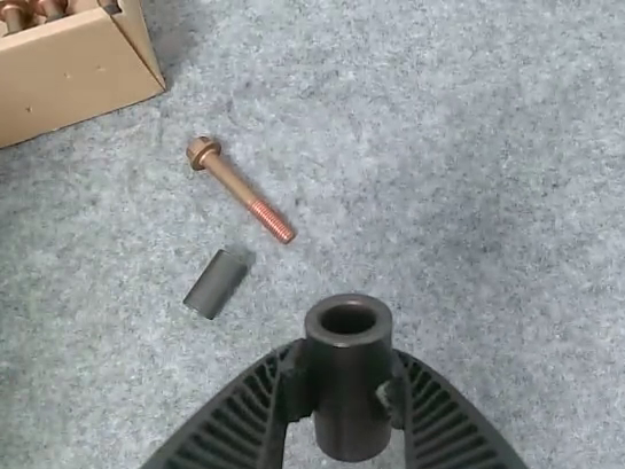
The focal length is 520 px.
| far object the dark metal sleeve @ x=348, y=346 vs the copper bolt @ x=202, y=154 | copper bolt |
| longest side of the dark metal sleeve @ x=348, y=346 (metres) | 0.045 |
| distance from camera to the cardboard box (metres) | 0.260 |
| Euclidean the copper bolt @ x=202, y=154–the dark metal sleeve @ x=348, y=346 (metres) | 0.205 |
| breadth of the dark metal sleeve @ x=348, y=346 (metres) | 0.019 |
